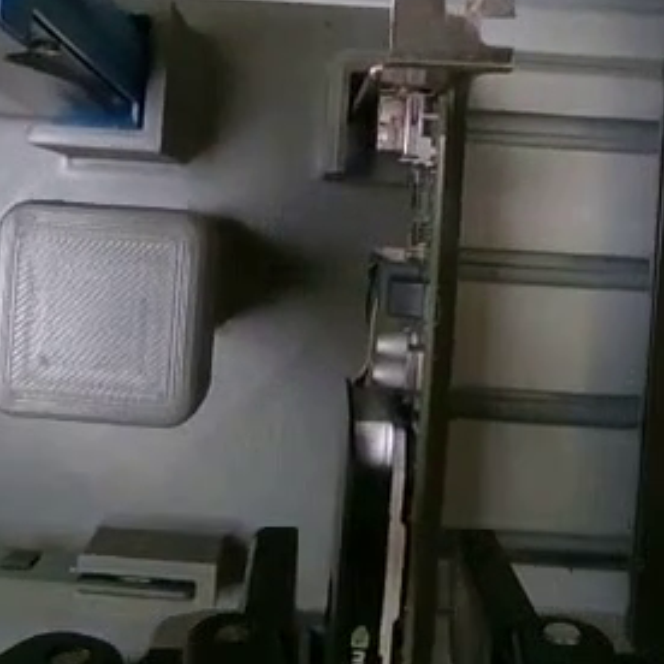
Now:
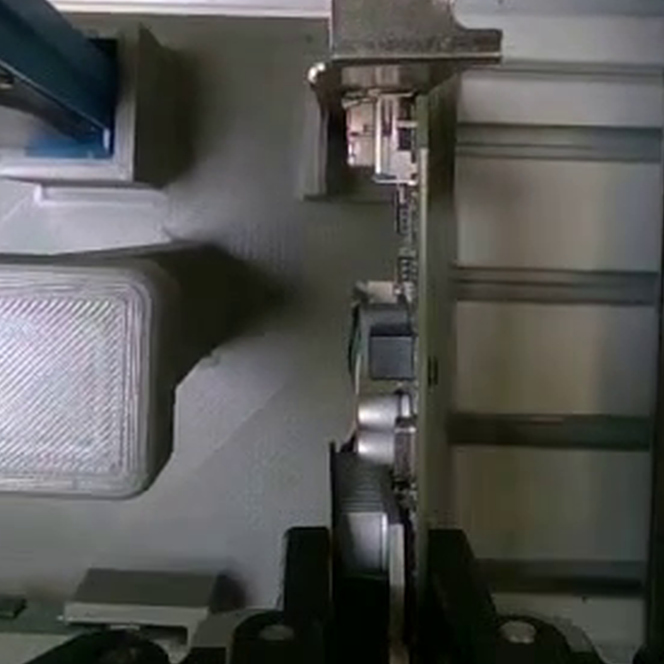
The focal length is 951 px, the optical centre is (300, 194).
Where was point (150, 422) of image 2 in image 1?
[193, 360]
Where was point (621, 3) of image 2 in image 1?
[623, 0]
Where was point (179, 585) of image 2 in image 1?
[186, 544]
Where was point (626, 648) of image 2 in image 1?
[612, 618]
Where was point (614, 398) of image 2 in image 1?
[605, 377]
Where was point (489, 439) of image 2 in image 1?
[486, 411]
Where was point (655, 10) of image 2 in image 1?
[655, 8]
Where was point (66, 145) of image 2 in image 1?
[95, 117]
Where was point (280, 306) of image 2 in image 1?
[294, 279]
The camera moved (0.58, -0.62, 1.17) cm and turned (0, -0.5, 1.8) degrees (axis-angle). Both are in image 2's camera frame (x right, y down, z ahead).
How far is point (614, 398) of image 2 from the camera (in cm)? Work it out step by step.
In image 1: (605, 377)
Lens distortion: small
Corrected for the turn = (605, 377) rotated by (0, 0.5, -1.8) degrees = (620, 368)
Parallax in y = 368 − 398 = -30 px
Pixels from centre = 368 − 194 = 174 px
Depth = (focal length × move down − pixels from centre × move ahead) / parallax = (951 × (-0.62) − 174 × 1.17) / (-30) = (-589.62 − 203.58) / (-30) = -793.2 / (-30) = 26.4 cm
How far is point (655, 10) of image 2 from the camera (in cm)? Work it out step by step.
In image 1: (655, 8)
Lens distortion: small
Corrected for the turn = (655, 8) rotated by (0, 0.5, -1.8) degrees = (658, -4)
Parallax in y = -4 − 10 = -14 px
Pixels from centre = -4 − 194 = -198 px
Depth = (focal length × move down − pixels from centre × move ahead) / parallax = (951 × (-0.62) − (-198) × 1.17) / (-14) = (-589.62 − (-231.66)) / (-14) = -357.96 / (-14) = 25.6 cm
